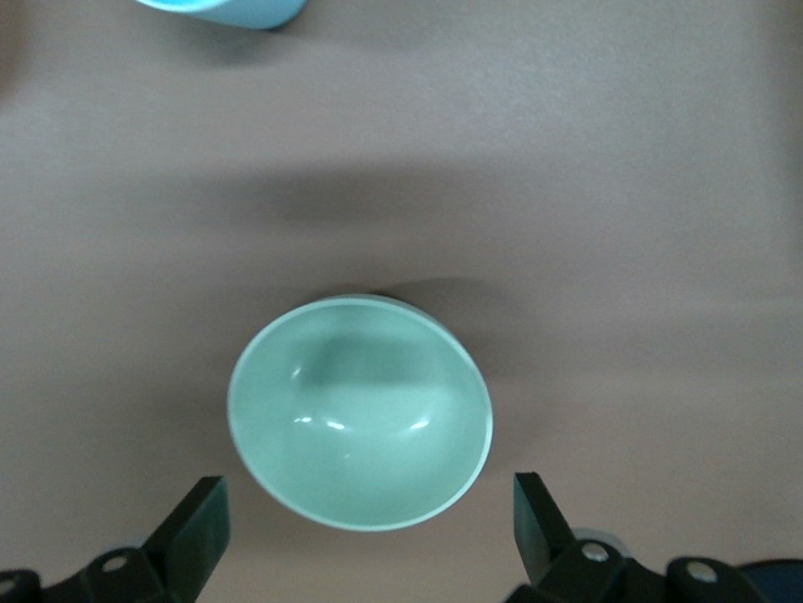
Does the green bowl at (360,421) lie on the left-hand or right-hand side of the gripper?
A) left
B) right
A
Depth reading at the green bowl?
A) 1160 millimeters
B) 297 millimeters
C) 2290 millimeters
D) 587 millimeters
B
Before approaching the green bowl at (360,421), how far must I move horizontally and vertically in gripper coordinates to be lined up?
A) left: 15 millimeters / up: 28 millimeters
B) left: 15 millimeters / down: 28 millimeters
B
